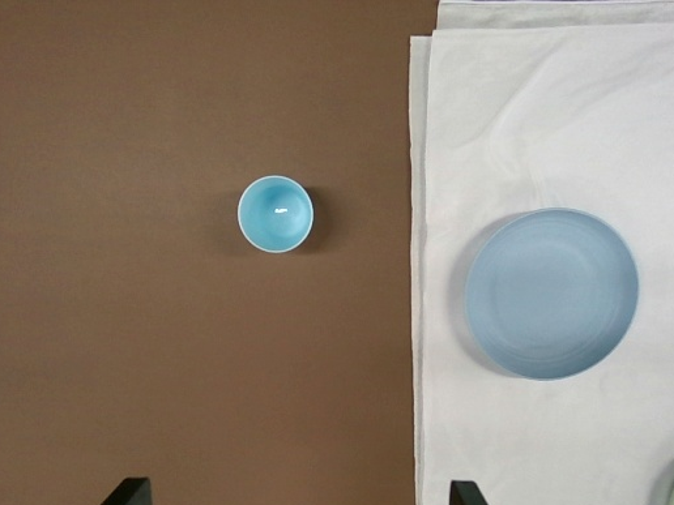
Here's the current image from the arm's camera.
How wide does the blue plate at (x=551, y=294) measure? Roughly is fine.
20 centimetres
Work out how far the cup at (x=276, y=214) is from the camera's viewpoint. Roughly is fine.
58 centimetres
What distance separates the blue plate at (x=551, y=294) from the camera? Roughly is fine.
59 centimetres
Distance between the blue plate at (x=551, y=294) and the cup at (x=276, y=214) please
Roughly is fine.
33 centimetres
